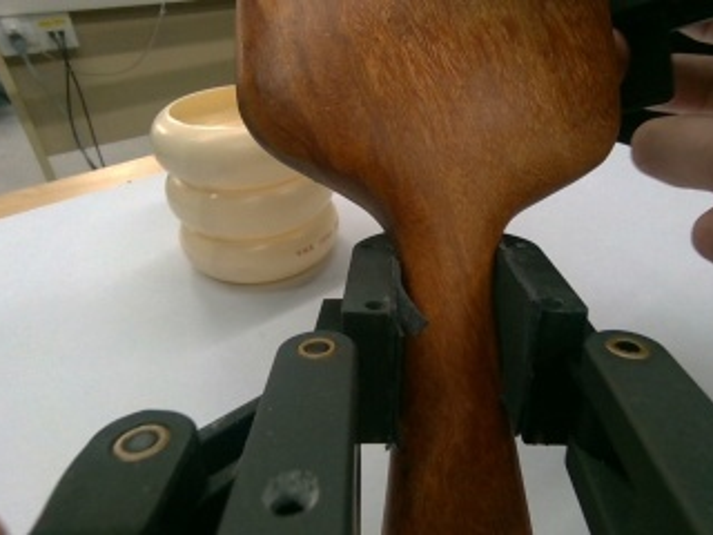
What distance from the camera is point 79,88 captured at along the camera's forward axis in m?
1.366

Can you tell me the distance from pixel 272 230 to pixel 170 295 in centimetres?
8.0

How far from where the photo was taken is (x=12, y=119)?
9.087ft

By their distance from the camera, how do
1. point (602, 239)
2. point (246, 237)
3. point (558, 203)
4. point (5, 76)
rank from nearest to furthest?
point (246, 237) < point (602, 239) < point (558, 203) < point (5, 76)

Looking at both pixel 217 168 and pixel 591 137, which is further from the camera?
pixel 217 168

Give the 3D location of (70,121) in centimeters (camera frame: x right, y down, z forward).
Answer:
(-79.1, -40.6, 139.6)

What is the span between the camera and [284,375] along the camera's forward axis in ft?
0.215

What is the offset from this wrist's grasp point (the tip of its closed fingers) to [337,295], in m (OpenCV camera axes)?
(-0.029, 0.015, 0.187)

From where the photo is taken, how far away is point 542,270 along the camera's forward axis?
83 mm

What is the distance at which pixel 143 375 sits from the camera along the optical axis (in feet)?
0.837

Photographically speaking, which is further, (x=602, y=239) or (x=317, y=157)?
(x=602, y=239)

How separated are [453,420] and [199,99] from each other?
27.9 centimetres

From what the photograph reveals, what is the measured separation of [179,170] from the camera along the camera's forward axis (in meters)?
0.271

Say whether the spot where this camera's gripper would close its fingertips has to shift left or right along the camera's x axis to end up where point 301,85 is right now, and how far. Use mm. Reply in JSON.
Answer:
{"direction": "left", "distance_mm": 28}

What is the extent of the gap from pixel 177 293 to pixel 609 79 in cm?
27.7

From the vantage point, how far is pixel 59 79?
1342 mm

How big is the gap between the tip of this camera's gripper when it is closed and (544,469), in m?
0.133

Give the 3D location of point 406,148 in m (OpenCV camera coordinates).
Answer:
(0.009, -0.022, 0.087)

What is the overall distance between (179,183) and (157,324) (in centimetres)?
8.2

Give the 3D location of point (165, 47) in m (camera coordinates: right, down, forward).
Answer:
(-0.551, -0.639, 1.444)

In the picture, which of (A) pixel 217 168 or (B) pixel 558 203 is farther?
(B) pixel 558 203

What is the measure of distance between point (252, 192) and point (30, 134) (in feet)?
4.778

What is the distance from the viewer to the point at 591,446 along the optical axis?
70 mm

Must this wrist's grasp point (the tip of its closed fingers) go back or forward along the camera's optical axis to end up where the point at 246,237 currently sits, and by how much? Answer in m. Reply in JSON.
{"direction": "forward", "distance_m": 0.174}

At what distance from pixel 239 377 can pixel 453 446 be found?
0.606 ft

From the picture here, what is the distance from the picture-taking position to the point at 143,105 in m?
1.480

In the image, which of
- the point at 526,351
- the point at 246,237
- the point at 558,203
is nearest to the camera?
the point at 526,351
